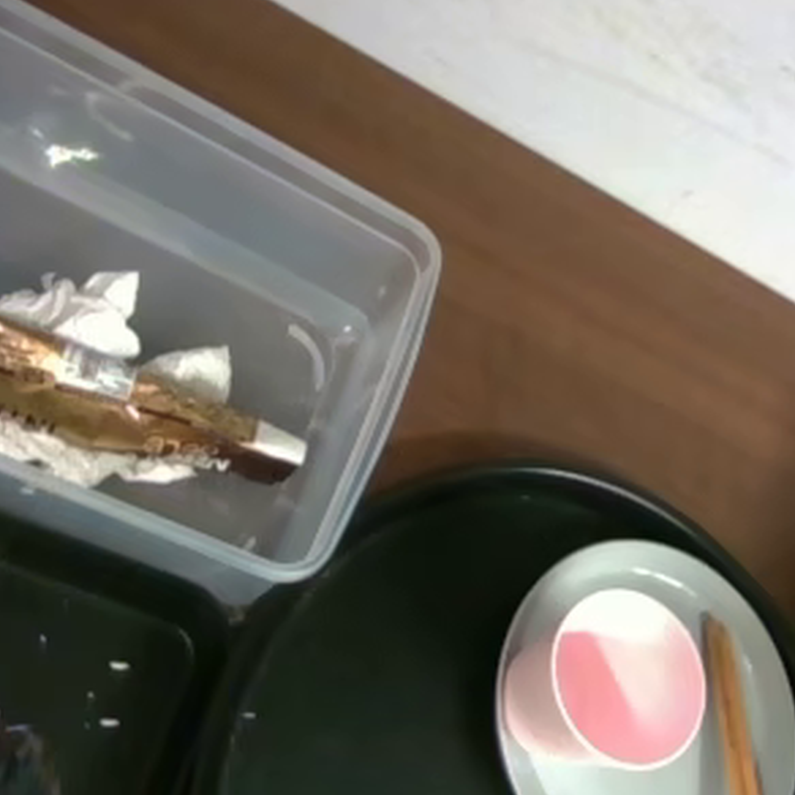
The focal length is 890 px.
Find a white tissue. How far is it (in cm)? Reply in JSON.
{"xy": [74, 311], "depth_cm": 38.1}
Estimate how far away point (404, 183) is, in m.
0.558
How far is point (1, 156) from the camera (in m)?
0.437
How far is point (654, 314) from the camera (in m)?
0.610
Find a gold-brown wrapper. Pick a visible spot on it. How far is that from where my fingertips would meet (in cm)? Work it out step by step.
Where the fingertips would meet: pixel (485, 773), depth ~ 9.5 cm
Gold-brown wrapper: pixel (34, 377), depth ~ 36.4 cm
Forward = object depth - fingertip depth = 36.4 - 9.5 = 26.9 cm
Right of the fingertips ~ -19.0 cm
Down from the fingertips ~ -6.8 cm
Total distance = sqrt(forward**2 + right**2 + down**2) = sqrt(26.9**2 + (-19.0)**2 + (-6.8)**2) = 33.6 cm
